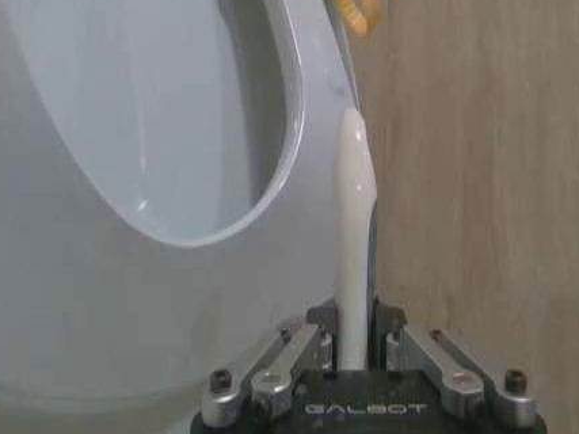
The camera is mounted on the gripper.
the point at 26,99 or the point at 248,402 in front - The point at 248,402
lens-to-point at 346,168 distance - 19.7 cm
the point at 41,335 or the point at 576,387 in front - The point at 41,335
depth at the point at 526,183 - 57.3 cm
